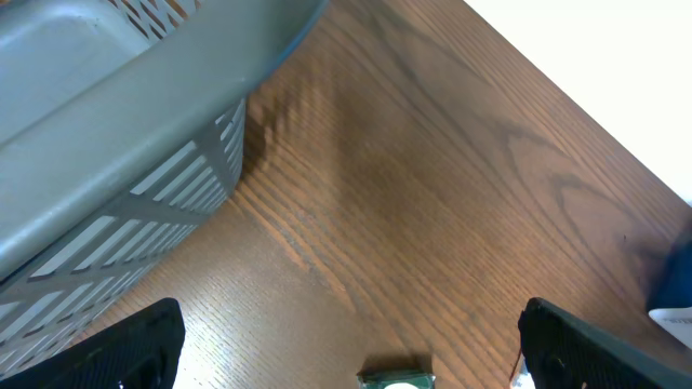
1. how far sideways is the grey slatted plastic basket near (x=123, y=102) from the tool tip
Left: 5.1 centimetres
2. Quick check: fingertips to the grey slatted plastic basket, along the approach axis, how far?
Around 1.1 centimetres
